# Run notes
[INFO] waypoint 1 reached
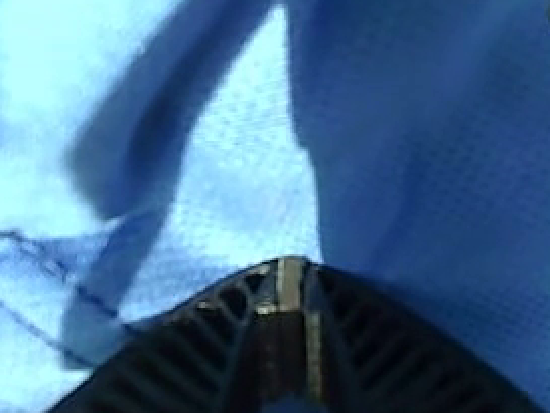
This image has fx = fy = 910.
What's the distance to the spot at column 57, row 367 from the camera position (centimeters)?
12.4 cm
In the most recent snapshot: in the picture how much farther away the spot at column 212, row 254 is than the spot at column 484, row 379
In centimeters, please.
2.3 cm
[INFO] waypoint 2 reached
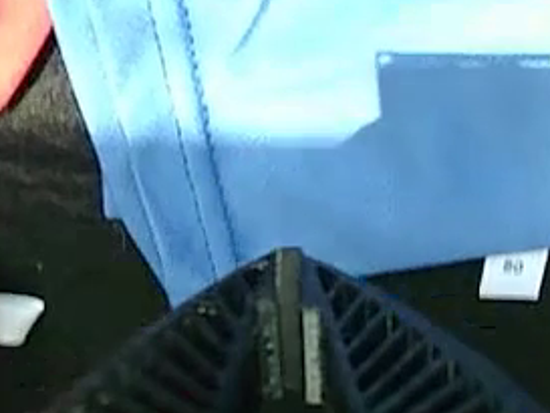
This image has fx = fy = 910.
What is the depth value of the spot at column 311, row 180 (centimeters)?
19.2 cm
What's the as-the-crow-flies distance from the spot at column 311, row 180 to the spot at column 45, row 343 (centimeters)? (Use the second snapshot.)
7.1 cm
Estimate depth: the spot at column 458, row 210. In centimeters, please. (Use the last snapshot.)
19.3 cm
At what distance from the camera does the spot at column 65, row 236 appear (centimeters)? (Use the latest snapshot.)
20.0 cm
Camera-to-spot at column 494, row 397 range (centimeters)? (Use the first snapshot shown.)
9.9 cm
